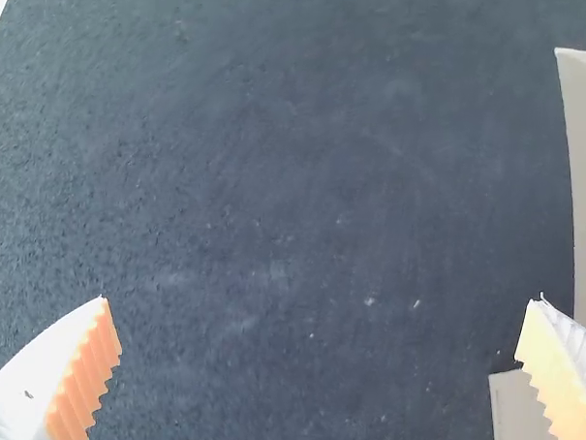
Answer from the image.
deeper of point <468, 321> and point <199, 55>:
point <199, 55>
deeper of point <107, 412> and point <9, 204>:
point <9, 204>
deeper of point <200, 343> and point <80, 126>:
point <80, 126>
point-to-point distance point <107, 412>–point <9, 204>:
15 cm
